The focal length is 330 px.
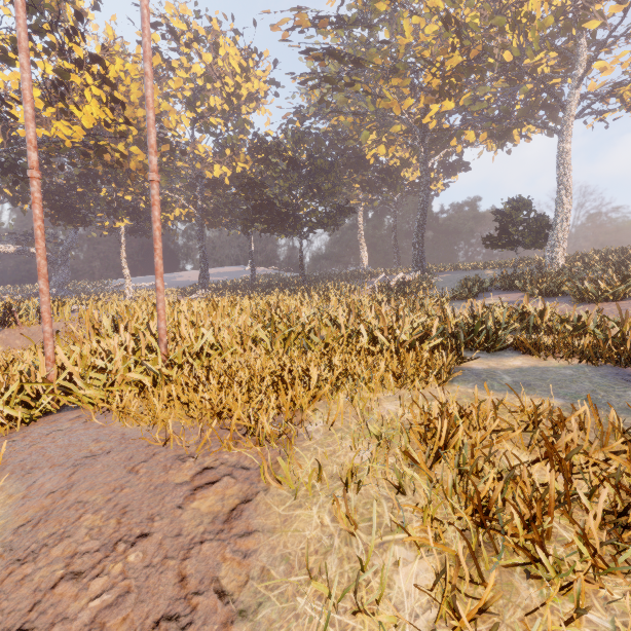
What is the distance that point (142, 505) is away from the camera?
124 inches

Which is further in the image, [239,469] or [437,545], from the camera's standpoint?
[239,469]

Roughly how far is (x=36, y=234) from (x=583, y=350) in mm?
11078

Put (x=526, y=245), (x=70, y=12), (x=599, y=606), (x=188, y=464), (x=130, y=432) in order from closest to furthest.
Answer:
(x=599, y=606)
(x=188, y=464)
(x=130, y=432)
(x=70, y=12)
(x=526, y=245)

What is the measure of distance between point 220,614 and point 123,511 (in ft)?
4.84

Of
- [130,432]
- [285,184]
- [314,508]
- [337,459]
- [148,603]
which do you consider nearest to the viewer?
[148,603]

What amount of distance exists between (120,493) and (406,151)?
162ft

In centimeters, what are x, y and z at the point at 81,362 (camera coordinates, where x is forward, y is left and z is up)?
(716, 509, -101)

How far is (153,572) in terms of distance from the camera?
2494 millimetres

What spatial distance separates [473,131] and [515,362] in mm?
32131

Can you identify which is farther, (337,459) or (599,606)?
(337,459)

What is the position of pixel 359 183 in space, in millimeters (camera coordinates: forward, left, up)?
(45808, -6099, 18444)

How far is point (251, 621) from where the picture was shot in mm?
2101

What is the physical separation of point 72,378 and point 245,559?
615 centimetres

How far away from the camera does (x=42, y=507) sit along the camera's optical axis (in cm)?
326

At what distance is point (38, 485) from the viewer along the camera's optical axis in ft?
12.1

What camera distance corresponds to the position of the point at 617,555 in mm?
2113

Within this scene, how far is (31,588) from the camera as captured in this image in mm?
2424

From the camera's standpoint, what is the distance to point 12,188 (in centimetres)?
3789

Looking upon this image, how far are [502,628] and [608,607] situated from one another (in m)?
0.61

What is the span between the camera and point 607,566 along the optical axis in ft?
6.54

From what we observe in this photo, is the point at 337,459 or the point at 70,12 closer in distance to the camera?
the point at 337,459

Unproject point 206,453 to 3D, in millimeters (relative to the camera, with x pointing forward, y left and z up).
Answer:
(3901, 1296, -1635)
